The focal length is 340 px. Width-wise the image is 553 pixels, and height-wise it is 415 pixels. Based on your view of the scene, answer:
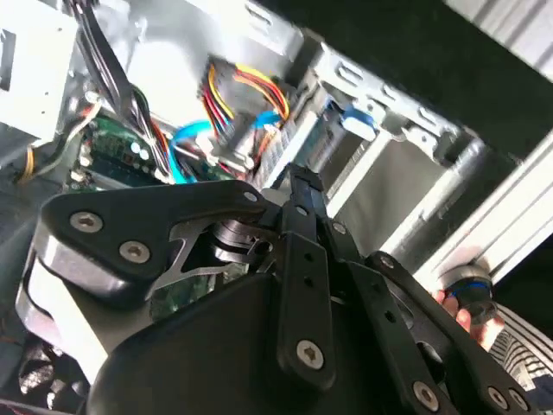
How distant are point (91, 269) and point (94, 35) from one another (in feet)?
0.537

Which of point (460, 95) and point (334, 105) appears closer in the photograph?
point (460, 95)

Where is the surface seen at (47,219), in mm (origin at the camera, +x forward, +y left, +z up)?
(68, 45, -3)

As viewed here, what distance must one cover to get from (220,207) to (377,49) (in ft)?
0.323

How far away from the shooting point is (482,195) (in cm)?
18.3

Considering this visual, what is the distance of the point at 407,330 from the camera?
0.082 metres

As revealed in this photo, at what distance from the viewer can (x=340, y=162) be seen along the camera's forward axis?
193 millimetres

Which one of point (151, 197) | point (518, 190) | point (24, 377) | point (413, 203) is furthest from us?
point (518, 190)

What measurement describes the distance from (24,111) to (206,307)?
6.09 inches

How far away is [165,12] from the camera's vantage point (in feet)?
0.934

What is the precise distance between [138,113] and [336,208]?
158mm

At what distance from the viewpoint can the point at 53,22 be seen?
0.145 metres

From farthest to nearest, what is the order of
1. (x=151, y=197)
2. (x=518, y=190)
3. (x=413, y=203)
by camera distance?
(x=518, y=190), (x=413, y=203), (x=151, y=197)

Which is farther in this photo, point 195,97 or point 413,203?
point 195,97

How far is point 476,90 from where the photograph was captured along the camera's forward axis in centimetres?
15.4

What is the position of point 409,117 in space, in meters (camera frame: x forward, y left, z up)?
(0.166, -0.066, 0.043)

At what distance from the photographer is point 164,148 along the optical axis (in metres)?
0.271

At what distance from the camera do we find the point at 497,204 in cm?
39.7

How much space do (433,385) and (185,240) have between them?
0.068 m

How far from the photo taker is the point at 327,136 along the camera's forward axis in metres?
0.187

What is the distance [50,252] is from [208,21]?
0.279 metres

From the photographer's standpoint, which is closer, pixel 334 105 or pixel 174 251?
pixel 174 251

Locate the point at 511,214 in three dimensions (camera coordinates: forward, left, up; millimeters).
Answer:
(405, -282, -11)
